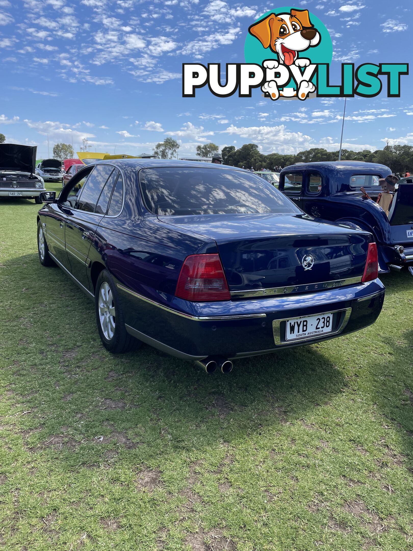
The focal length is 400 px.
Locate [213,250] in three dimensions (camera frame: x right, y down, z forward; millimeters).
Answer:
(38, -144, 2332)

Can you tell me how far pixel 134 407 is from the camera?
2.62m

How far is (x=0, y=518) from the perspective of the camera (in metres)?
1.77

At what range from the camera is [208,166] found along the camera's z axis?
12.3ft

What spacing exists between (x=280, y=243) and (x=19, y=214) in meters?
11.6

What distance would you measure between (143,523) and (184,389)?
111 centimetres

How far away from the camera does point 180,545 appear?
168 cm

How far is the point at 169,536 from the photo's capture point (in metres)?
1.71

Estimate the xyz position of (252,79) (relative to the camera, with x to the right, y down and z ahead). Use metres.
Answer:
(1.80, -7.73, 15.91)

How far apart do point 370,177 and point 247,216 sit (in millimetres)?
5052

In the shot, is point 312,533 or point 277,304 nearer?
point 312,533

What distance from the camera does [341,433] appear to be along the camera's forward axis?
2445mm

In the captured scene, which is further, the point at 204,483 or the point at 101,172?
the point at 101,172

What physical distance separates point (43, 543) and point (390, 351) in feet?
10.1

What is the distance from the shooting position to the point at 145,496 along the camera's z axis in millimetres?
1920

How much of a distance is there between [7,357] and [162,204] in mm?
1728

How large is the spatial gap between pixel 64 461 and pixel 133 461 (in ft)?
1.17

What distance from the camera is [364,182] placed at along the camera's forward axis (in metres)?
7.02

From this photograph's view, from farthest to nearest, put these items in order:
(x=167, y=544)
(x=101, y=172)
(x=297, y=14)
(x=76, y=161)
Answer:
(x=76, y=161) → (x=297, y=14) → (x=101, y=172) → (x=167, y=544)

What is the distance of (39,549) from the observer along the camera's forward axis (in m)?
1.64

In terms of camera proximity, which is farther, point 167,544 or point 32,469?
point 32,469

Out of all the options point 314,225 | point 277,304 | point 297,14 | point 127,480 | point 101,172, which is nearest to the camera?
point 127,480

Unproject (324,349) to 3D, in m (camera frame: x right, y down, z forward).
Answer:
(1.05, 0.66, 3.59)
